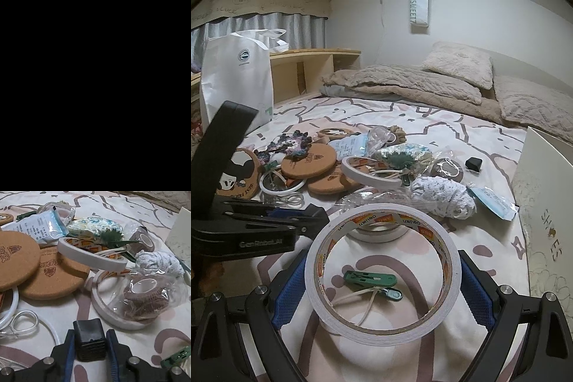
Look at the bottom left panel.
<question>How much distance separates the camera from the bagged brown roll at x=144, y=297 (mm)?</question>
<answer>Estimated at 123 millimetres.</answer>
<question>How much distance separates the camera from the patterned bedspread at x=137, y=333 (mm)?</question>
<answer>Estimated at 139 millimetres.</answer>
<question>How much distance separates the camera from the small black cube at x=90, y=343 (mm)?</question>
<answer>Estimated at 102 millimetres.</answer>
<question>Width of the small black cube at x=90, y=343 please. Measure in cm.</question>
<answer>Roughly 2.4 centimetres.</answer>
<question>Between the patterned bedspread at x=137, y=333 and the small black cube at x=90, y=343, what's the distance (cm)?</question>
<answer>I get 6.3 centimetres.</answer>
